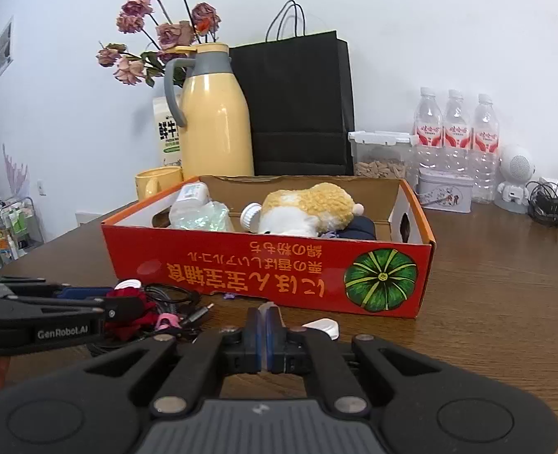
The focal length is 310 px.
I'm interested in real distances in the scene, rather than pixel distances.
Next, the distance between the spot at 309,140 and the spot at 248,159. Answer in a sentence.
Answer:
My estimate is 125 millimeters.
How far is the spot at 26,127 located from the spot at 4,222? Tell me briefly.
Answer:
roughly 559 millimeters
For this image, determine the depth of the spot at 4,222. Answer in a sentence.
Answer:
The depth is 1216 millimeters.
Check: the spot at 309,140 nearer than 1200 millimeters to camera?
Answer:
yes
